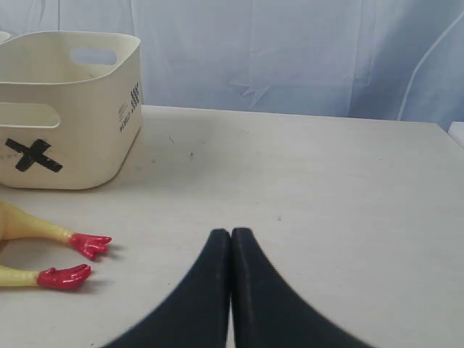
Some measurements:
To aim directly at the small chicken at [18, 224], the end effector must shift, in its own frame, down.
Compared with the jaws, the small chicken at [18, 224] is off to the left.
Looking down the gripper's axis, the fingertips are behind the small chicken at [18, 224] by 0.220 m.
